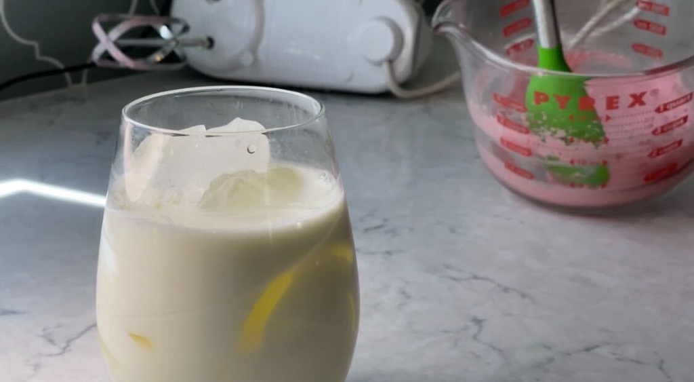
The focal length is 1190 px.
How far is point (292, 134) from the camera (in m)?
0.357
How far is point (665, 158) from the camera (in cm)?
55.7
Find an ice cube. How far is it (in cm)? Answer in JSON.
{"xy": [253, 190], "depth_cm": 35.5}
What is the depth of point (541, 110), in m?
0.554
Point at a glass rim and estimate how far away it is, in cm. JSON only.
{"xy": [221, 89], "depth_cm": 39.6}
